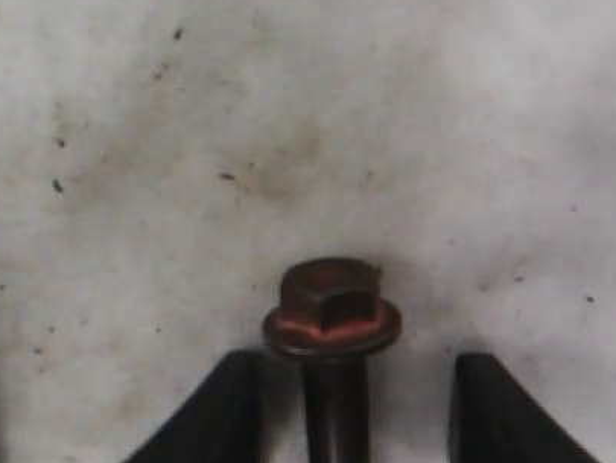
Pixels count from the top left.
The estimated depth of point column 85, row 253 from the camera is 12.0 cm.
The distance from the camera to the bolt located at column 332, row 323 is 10.6 cm.
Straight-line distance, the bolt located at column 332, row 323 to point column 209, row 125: 3.5 cm.
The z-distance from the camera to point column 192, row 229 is 11.9 cm.
